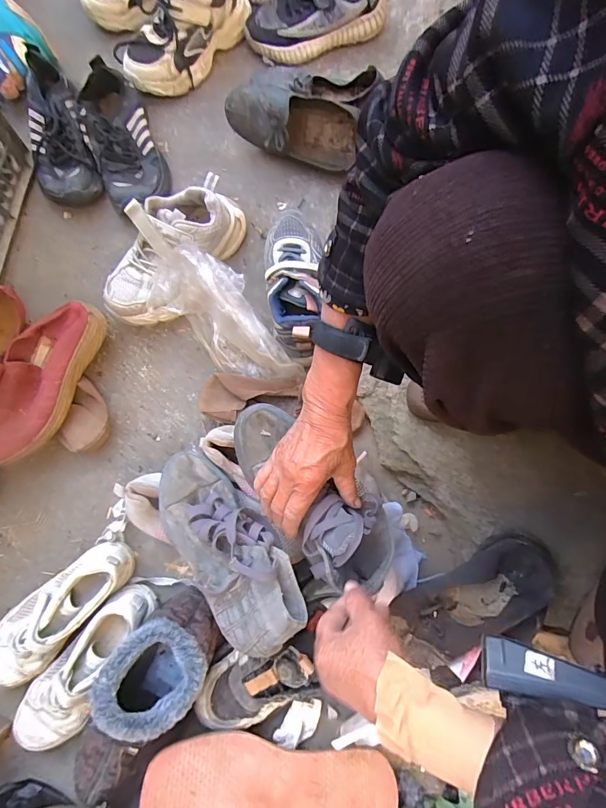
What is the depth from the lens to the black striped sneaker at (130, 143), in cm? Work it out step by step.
Opposite edges: (90, 61), (144, 199)
Physical span across the line of sight: about 22.1 cm
Apparent span = sqrt((144 - 90)^2 + (199 - 61)^2) = 148 px
Focal length: about 410 px
Depth = focal length * physical span / apparent span = 410 * 22.1 / 148 = 61.2 cm
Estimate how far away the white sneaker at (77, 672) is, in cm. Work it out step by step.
Opposite edges: (130, 583), (29, 751)
Physical span across the line of sight: about 22.8 cm
Apparent span = sqrt((130 - 29)^2 + (751 - 583)^2) = 196 px
Depth = focal length * physical span / apparent span = 410 * 22.8 / 196 = 47.7 cm
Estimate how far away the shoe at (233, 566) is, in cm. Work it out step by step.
Opposite edges: (173, 455), (282, 647)
Physical span across the line of sight: about 24.4 cm
Apparent span = sqrt((282 - 173)^2 + (647 - 455)^2) = 221 px
Depth = focal length * physical span / apparent span = 410 * 24.4 / 221 = 45.3 cm
